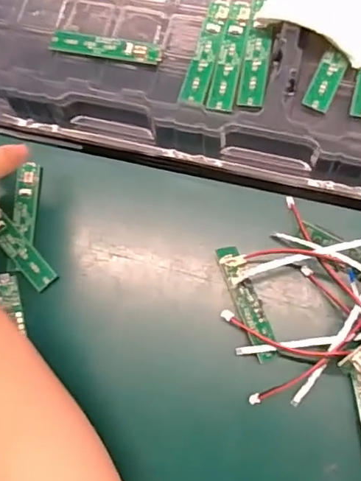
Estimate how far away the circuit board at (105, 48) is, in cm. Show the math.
Edge pixels: (50, 39), (161, 56)
True span ≈ 8.2 cm
Apparent span = √((161 - 50)² + (56 - 39)²) = 112 px
Focal length ≈ 480 px
Depth = focal length · true span / apparent span = 480 · 8.2 / 112 = 35.1 cm
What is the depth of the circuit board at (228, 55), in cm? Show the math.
Edge pixels: (240, 0), (218, 111)
True span ≈ 8.1 cm
Apparent span = √((240 - 218)² + (111 - 0)²) = 113 px
Depth = focal length · true span / apparent span = 480 · 8.1 / 113 = 34.4 cm
